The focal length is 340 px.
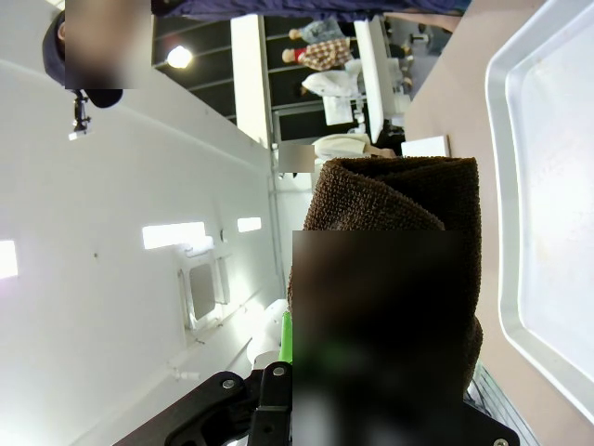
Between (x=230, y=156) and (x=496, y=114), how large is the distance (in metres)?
4.32

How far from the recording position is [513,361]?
39.1 cm

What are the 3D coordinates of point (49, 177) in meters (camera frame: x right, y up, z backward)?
(-1.456, 0.302, -1.611)

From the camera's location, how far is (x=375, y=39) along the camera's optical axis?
5.990 feet

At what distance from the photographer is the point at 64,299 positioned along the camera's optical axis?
1.65 m

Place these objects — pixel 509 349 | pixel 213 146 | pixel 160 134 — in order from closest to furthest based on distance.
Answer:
1. pixel 509 349
2. pixel 160 134
3. pixel 213 146

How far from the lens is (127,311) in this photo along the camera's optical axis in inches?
86.41

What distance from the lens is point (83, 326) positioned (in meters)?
1.76

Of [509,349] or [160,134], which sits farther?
[160,134]

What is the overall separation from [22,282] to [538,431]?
2.05m

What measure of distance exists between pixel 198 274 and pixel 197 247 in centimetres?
27.4

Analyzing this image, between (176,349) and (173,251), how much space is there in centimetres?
87.2

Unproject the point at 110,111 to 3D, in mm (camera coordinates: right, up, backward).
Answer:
(-1393, 879, -2177)

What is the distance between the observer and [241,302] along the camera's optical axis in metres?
4.19

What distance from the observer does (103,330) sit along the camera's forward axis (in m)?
1.93

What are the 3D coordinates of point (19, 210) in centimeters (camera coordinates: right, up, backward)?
(-148.7, 10.1, -138.7)

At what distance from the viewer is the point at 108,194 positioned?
213.5 centimetres

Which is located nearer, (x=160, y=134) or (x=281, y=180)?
(x=160, y=134)

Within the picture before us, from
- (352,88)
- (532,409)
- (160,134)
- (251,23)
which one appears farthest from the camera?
(251,23)

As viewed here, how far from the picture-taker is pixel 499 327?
0.45 meters

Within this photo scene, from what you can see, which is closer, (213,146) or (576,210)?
(576,210)

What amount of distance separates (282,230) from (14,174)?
488.4 cm

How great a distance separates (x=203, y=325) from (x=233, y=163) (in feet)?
7.44
